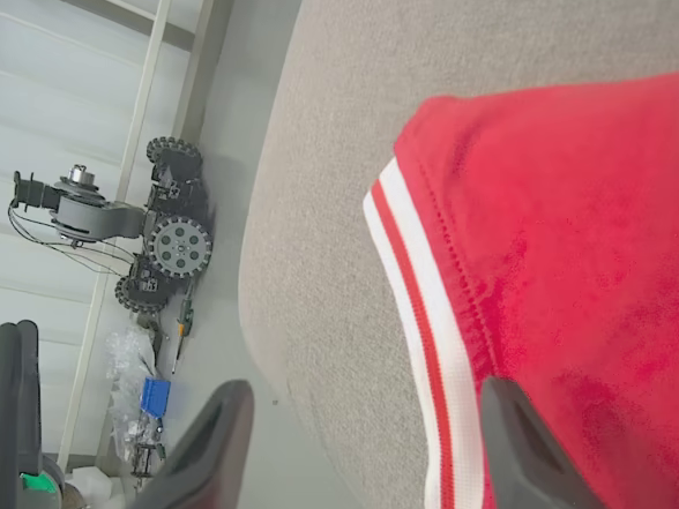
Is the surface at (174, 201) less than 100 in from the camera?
yes
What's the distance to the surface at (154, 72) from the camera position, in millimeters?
Its depth is about 2290 mm.
